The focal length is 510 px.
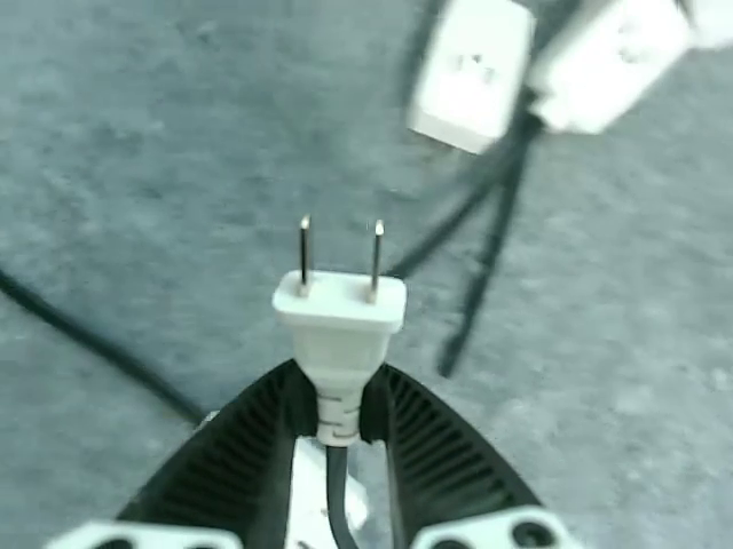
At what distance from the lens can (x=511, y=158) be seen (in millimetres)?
189

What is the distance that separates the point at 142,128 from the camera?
17.6 centimetres

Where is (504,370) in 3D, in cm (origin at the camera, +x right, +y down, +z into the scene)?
(4.4, 3.4, 18.4)

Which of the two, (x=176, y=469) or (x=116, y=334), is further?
(x=116, y=334)

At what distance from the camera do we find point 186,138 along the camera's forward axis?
0.177 m

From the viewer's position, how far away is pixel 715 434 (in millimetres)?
191

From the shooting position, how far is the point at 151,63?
0.177 metres

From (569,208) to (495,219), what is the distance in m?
0.028

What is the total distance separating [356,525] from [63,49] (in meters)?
0.189

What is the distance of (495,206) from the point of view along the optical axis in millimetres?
187

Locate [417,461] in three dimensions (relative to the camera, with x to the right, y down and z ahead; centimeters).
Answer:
(0.7, 3.4, 9.5)

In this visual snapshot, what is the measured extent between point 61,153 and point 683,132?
223 mm

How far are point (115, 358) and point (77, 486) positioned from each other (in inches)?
1.69

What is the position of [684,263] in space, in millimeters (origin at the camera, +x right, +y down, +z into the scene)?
(113, -5, 193)

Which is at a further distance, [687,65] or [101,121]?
[687,65]

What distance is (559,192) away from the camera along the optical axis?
190 millimetres

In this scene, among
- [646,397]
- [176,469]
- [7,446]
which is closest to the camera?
[176,469]

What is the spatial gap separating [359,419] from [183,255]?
3.61 inches

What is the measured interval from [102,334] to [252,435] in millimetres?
100

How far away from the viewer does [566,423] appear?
0.608ft

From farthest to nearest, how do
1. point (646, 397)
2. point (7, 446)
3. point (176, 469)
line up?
point (646, 397)
point (7, 446)
point (176, 469)

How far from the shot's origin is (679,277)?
7.60 inches

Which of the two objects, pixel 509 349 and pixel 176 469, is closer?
pixel 176 469
